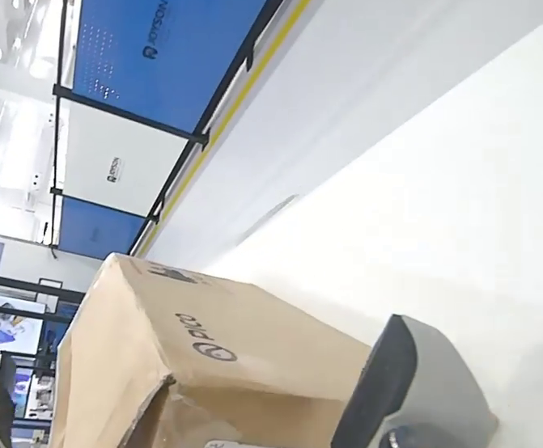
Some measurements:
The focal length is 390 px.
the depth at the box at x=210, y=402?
About 6.3in.
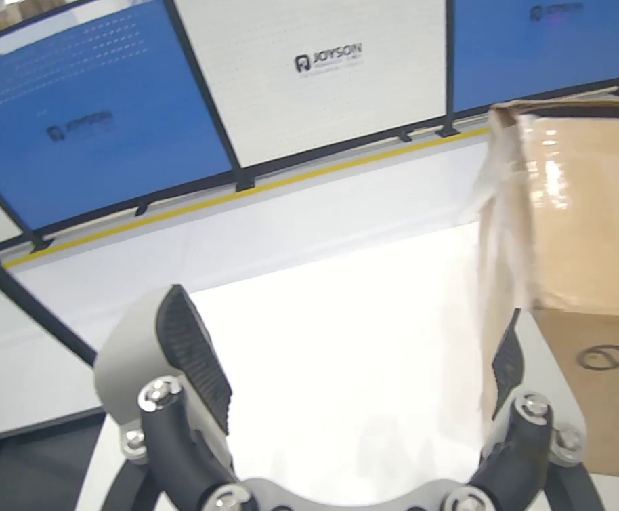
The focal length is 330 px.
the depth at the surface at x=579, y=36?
About 80.4in.
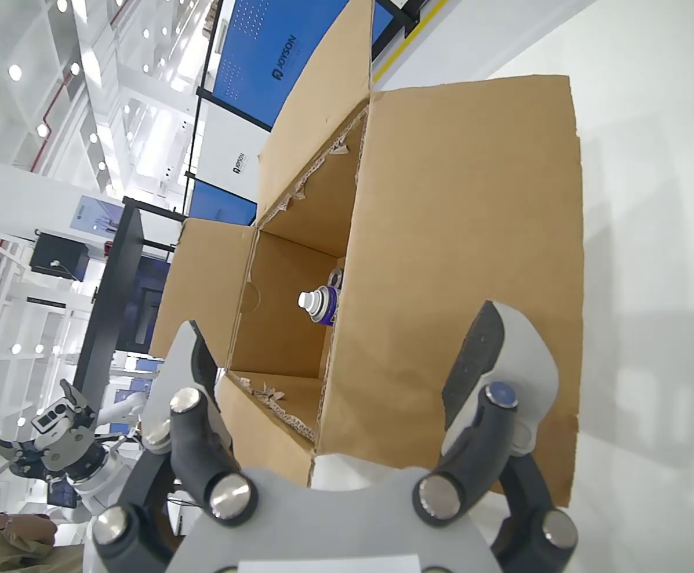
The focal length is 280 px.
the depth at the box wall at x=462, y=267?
About 5.8in.
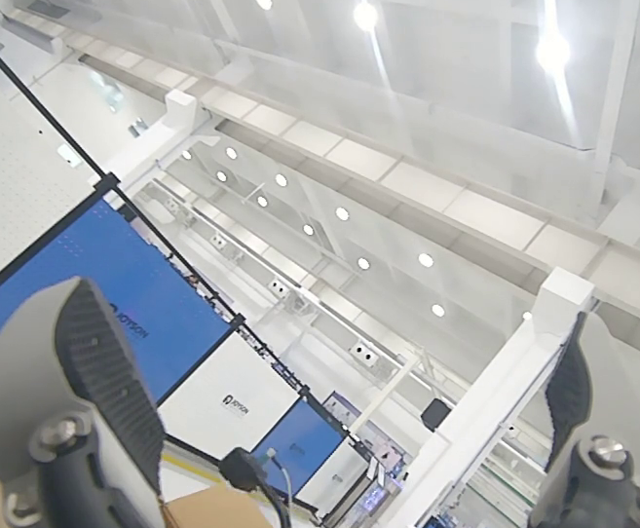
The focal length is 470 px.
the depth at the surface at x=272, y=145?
About 500.2in.
